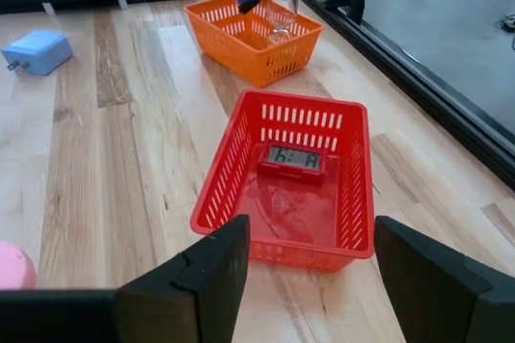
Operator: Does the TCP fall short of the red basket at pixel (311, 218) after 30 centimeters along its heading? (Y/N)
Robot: N
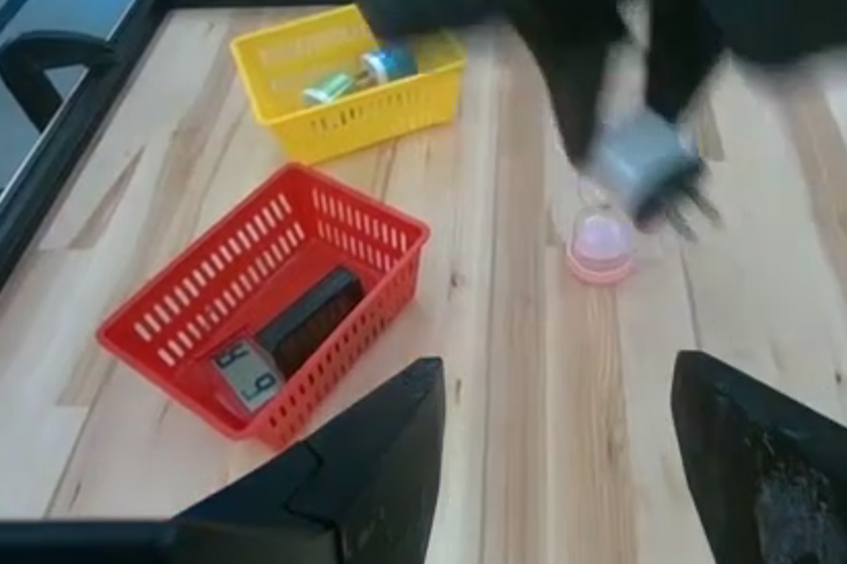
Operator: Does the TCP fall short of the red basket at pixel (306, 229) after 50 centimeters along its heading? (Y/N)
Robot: N
